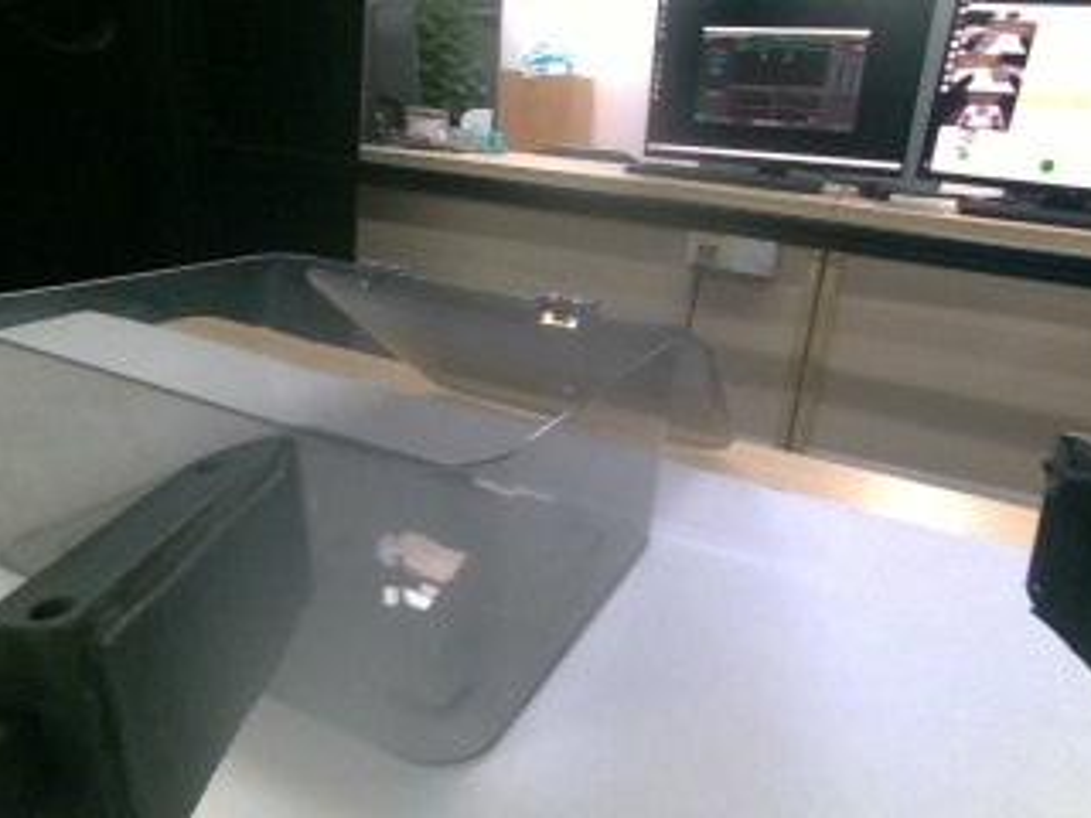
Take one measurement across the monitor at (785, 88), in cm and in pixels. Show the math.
True size ≈ 59.9 cm
Endpoints: (649, 88), (918, 88)
Size in the image = 918 − 649 = 269 px
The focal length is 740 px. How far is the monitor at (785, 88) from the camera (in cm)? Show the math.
Depth = focal length × true size ÷ size in the image = 740 × 59.9 ÷ 269 = 164.8 cm
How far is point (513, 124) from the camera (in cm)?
427.8
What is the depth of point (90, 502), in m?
0.248
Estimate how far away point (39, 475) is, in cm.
25.5
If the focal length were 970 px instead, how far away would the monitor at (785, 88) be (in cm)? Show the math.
Depth = focal length × true size ÷ size in the image = 970 × 59.9 ÷ 269 = 216.0 cm
